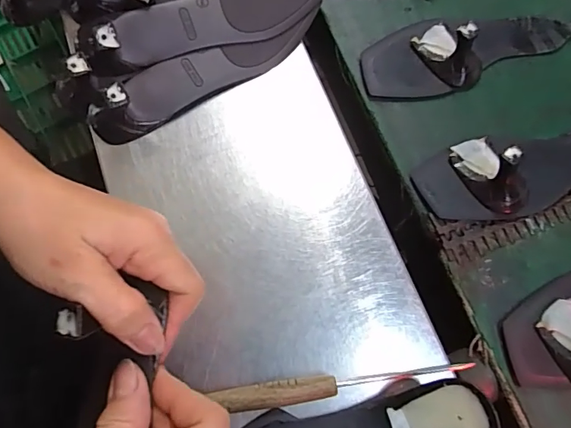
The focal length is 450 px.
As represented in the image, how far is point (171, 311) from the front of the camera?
0.800ft

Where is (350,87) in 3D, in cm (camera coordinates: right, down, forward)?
(6.1, -11.9, 41.8)

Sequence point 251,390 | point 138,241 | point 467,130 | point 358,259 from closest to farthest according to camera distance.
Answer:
1. point 138,241
2. point 251,390
3. point 358,259
4. point 467,130

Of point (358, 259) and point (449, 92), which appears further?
point (449, 92)

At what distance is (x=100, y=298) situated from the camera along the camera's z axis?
0.719 feet

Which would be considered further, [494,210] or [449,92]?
[449,92]

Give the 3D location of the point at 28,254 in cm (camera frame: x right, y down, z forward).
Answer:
(-12.3, 1.9, 22.0)

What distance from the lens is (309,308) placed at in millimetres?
337

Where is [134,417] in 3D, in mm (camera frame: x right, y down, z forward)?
(-73, 97, 224)

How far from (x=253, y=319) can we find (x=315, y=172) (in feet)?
0.414

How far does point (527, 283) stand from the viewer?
0.364 meters

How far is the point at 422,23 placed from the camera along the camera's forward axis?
426 mm

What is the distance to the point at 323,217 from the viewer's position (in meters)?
0.359

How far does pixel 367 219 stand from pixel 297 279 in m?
0.075

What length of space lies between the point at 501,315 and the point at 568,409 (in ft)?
0.257

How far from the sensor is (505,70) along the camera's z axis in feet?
1.388

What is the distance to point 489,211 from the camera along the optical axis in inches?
14.70

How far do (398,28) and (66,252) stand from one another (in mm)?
359

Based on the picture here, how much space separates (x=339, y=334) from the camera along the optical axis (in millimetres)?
332

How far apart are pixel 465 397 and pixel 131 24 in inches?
14.23

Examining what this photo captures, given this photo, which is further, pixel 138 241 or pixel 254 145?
pixel 254 145

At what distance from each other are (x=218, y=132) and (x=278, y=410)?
21.6 cm

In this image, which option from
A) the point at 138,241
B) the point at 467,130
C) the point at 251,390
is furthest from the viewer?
the point at 467,130
